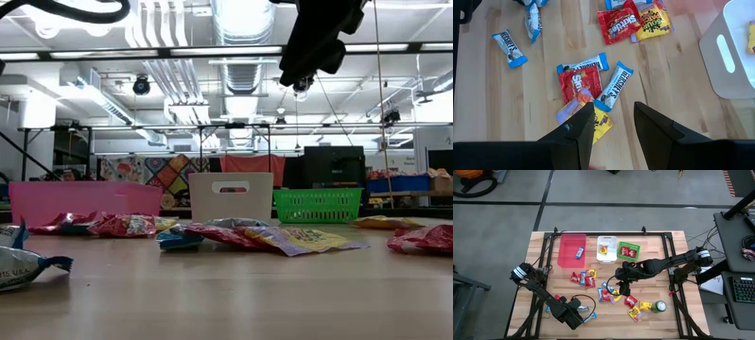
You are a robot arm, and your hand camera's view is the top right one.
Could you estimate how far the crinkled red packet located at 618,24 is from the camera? 28.8 cm
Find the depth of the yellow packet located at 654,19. 28.3 cm
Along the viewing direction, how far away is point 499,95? 29.0 cm
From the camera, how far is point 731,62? 21.4 cm
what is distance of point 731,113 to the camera 25.0 cm
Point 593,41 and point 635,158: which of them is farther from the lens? point 593,41
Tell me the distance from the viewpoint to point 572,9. 32.3 cm
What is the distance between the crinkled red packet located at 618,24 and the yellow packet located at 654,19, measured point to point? 6.8 cm
